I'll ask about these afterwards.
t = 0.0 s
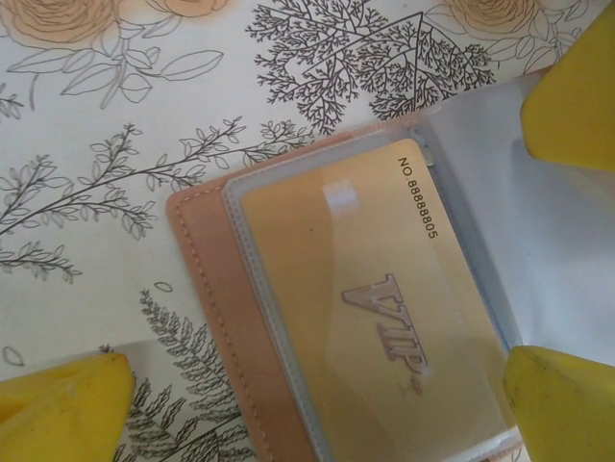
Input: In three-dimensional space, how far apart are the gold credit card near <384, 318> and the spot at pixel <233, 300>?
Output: 4 cm
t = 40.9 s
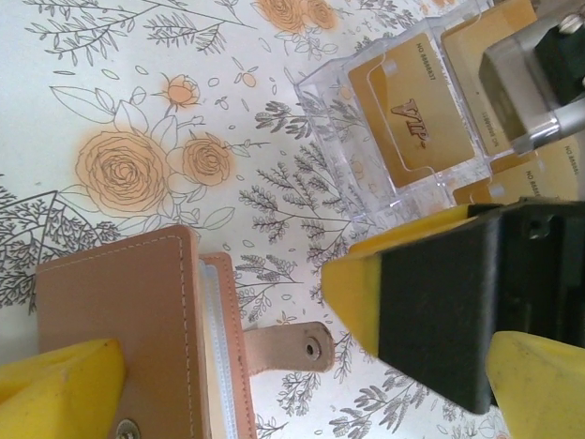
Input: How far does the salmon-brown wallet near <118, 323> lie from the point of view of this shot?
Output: 10 cm
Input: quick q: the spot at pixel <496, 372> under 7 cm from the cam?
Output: nope
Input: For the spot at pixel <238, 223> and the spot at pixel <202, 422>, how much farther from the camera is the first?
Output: 11 cm
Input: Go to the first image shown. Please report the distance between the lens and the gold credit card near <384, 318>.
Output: 10 cm
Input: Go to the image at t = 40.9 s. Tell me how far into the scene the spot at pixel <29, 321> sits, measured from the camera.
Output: 13 cm
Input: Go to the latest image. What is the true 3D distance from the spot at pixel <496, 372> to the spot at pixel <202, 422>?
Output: 7 cm
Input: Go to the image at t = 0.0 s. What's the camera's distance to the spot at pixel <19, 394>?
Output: 7 cm
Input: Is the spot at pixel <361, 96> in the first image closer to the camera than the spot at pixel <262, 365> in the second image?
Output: yep
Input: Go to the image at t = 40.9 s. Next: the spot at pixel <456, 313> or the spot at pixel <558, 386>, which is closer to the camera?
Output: the spot at pixel <558, 386>
